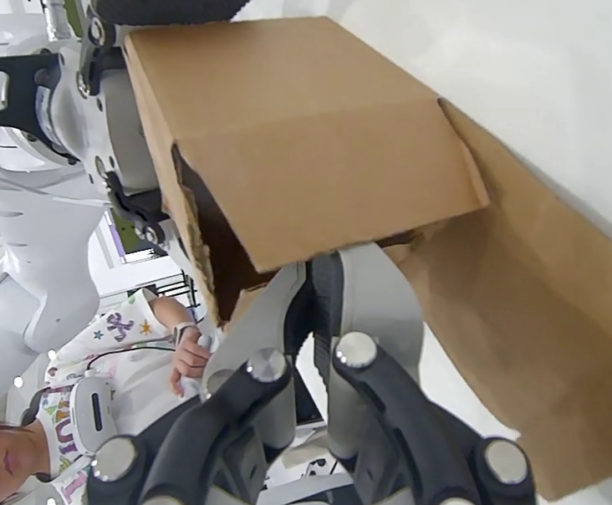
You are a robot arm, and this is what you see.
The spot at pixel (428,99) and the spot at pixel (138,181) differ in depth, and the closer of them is the spot at pixel (428,99).
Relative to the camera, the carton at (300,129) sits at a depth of 0.107 meters.
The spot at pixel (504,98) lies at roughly 0.096 meters from the camera.
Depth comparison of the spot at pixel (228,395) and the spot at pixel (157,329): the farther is the spot at pixel (157,329).
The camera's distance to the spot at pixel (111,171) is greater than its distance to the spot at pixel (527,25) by 0.106 meters.
